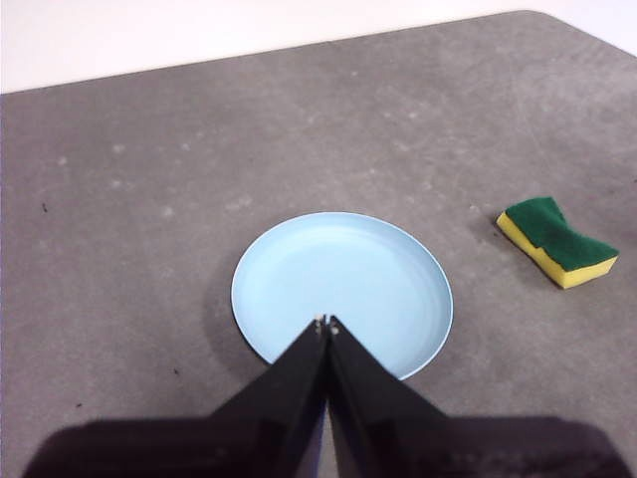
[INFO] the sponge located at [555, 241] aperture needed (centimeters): 5.5
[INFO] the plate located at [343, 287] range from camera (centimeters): 44.3
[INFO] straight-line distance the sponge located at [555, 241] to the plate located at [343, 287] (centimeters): 23.0
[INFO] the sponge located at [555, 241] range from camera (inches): 18.7
